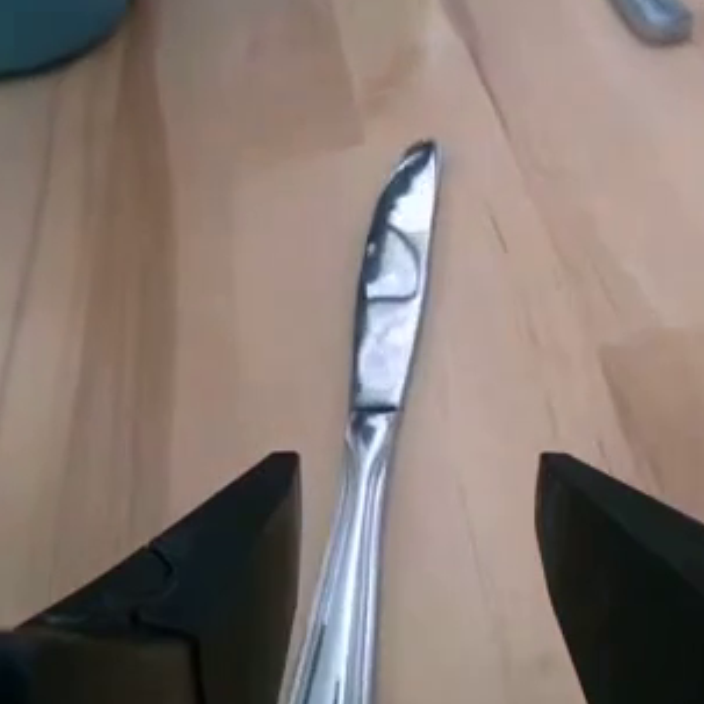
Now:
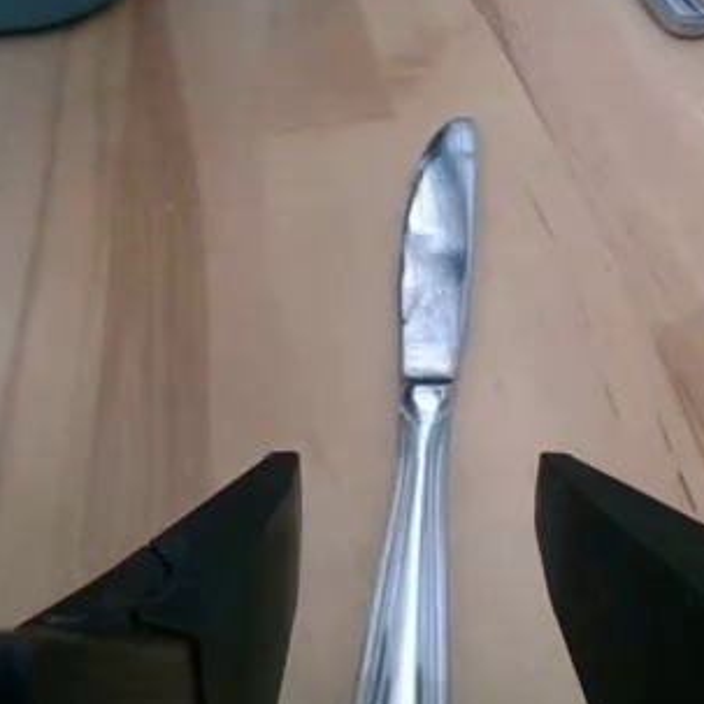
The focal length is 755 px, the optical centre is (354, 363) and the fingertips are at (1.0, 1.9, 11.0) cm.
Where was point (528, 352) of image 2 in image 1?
[475, 371]
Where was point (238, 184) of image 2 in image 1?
[211, 213]
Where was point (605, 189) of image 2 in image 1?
[564, 204]
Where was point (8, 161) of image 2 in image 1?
[1, 199]
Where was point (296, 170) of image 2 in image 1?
[266, 199]
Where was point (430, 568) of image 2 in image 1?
[364, 586]
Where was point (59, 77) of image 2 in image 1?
[50, 116]
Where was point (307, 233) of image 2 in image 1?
[273, 258]
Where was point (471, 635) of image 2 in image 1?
[395, 651]
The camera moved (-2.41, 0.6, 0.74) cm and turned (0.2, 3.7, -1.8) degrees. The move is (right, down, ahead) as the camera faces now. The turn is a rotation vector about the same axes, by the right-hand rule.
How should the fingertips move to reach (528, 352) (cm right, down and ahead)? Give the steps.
In image 1: (475, 371)
Lens distortion: small
Corrected for the turn = (475, 371) rotated by (-0.2, -3.7, 1.8) degrees = (425, 377)
Disparity in x = 425 − 528 = -103 px
Pixels from centre = 425 − 354 = 71 px
Depth = (focal length × move right − pixels from centre × move ahead) / disparity = (755 × (-2.41) − 71 × 0.74) / (-103) = (-1819.55 − 52.54) / (-103) = -1872.09 / (-103) = 18.2 cm
Right of the camera = (x − centre x) × depth / focal length = (528 − 354) × 18.2 / 755 = 4.2 cm
Down from the camera = (y − centre y) × depth / focal length = (352 − 363) × 18.2 / 755 = -0.3 cm
Offset = (right, down, depth) − fingertips = (4.2, -0.3, 18.2) − (1.0, 1.9, 11.0) = (3.2, -2.2, 7.2) cm
If I closed now, would that point be between the fingertips? no
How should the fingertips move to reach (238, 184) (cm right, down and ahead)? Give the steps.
In image 1: (211, 213)
Lens distortion: small
Corrected for the turn = (211, 213) rotated by (-0.2, -3.7, 1.8) degrees = (165, 208)
Disparity in x = 165 − 238 = -73 px
Pixels from centre = 165 − 354 = -189 px
Depth = (focal length × move right − pixels from centre × move ahead) / disparity = (755 × (-2.41) − (-189) × 0.74) / (-73) = (-1819.55 − (-139.86)) / (-73) = -1679.69 / (-73) = 23.0 cm
Right of the camera = (x − centre x) × depth / focal length = (238 − 354) × 23.0 / 755 = -3.5 cm
Down from the camera = (y − centre y) × depth / focal length = (184 − 363) × 23.0 / 755 = -5.5 cm
Offset = (right, down, depth) − fingertips = (-3.5, -5.5, 23.0) − (1.0, 1.9, 11.0) = (-4.5, -7.4, 12.0) cm
If I closed now, would that point be between the fingertips? no
